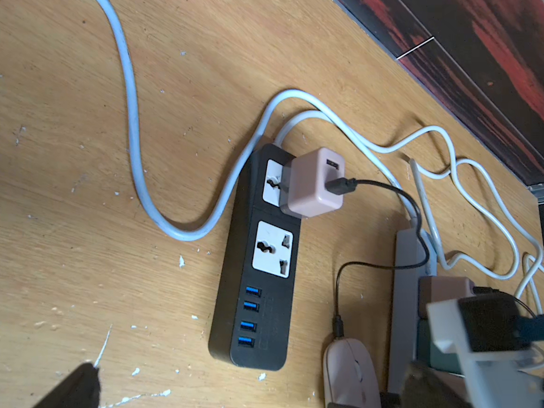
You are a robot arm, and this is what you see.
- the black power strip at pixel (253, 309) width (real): 5.6 centimeters
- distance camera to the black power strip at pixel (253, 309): 22.4 centimeters
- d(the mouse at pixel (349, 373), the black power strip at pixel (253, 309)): 12.4 centimeters
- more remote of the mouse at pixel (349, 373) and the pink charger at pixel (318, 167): the mouse
